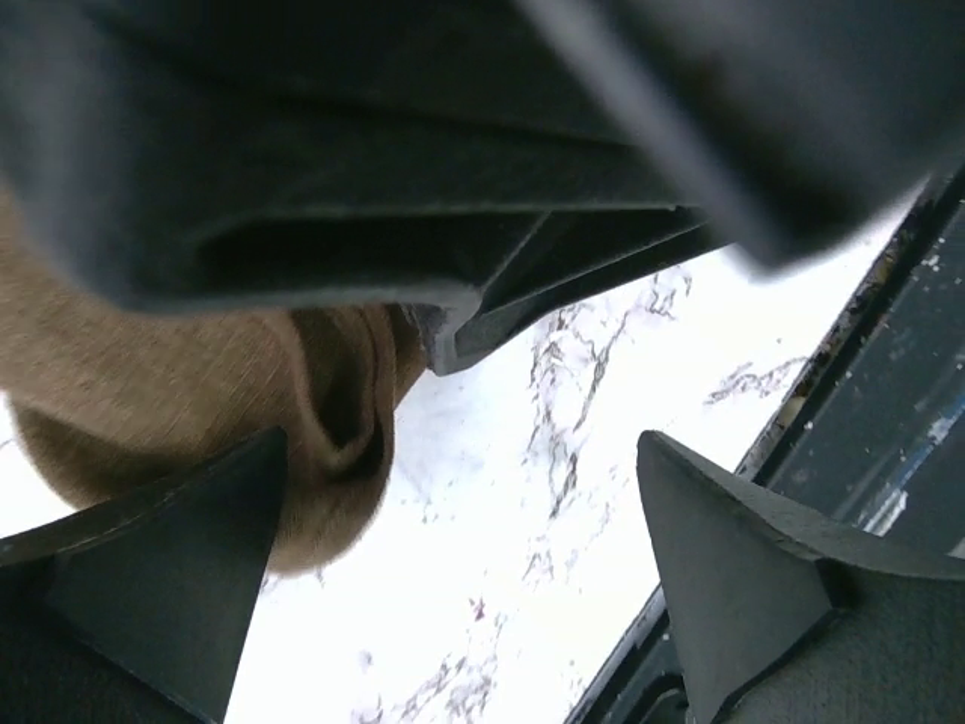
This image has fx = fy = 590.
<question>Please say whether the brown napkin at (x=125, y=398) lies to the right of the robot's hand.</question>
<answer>No</answer>
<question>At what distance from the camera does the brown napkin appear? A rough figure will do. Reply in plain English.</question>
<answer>The brown napkin is at a depth of 16 cm.</answer>
